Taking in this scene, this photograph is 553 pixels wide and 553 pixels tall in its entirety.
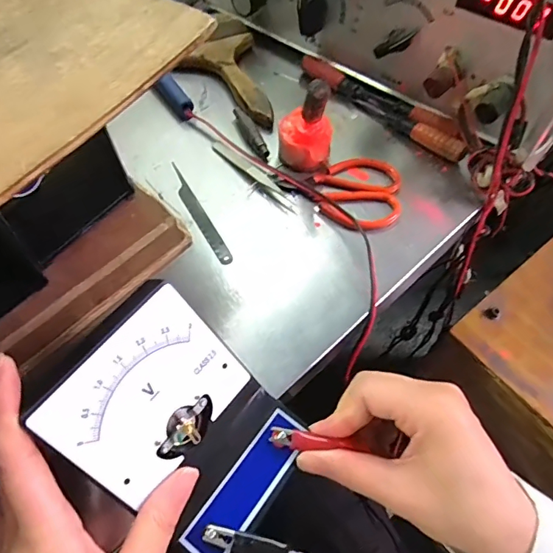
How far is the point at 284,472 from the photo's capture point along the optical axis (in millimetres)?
259

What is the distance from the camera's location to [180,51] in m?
0.254

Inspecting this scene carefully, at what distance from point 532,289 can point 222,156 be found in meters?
0.353

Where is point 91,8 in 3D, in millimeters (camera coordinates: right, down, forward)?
(-115, -166, 277)

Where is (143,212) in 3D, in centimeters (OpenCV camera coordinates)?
(-11.1, -5.3, 37.3)

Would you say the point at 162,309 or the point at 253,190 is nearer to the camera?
the point at 162,309

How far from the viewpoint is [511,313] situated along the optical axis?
1.508ft

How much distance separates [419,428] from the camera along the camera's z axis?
0.752 ft

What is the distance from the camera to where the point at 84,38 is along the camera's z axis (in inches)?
10.25

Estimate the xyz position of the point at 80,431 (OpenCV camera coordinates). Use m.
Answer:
(-0.093, 0.074, 0.212)

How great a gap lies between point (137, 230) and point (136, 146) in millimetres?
111

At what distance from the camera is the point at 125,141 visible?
0.432 meters

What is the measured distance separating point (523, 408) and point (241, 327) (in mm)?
291

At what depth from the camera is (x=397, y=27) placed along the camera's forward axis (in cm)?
40.6

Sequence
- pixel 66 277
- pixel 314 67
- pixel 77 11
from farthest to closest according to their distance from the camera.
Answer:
1. pixel 314 67
2. pixel 66 277
3. pixel 77 11

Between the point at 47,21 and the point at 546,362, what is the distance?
0.493 m

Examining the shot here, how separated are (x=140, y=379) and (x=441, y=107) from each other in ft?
1.235

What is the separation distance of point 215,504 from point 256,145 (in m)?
0.301

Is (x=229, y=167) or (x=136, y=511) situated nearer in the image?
(x=136, y=511)

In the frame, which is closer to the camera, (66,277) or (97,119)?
(97,119)

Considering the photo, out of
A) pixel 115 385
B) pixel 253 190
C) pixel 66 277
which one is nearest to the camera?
pixel 115 385

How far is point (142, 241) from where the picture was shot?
1.175 feet

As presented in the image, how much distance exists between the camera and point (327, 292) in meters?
0.342
